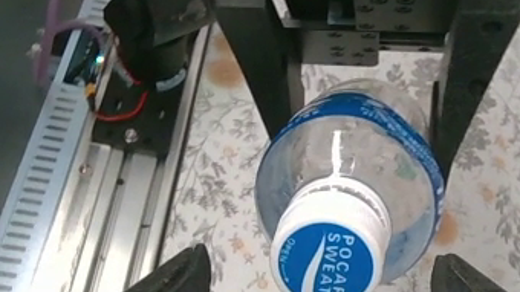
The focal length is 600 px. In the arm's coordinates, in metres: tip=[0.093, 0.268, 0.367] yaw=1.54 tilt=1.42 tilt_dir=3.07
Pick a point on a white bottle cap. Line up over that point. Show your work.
White bottle cap: at (332, 236)
Spot straight below the gripper: (315, 273)
Offset right in the picture: about 0.002 m
Offset up in the picture: about 0.007 m
Picture right, in the arm's axes = (cos(yaw), sin(yaw)) = (cos(1.54), sin(1.54)) = (0.031, 1.000)
Picture up, in the arm's axes = (-sin(yaw), cos(yaw)) = (-1.000, 0.031)
Move = offset right * picture right + offset up * picture up = 0.002 * (0.031, 1.000) + 0.007 * (-1.000, 0.031) = (-0.007, 0.002) m
Target = tip + move = (0.093, 0.268) + (-0.007, 0.002) = (0.086, 0.270) m
Distance to move = sqrt((-0.007)^2 + 0.002^2) = 0.007 m
Lined up already (within 0.02 m)? 0.007 < 0.02, so yes
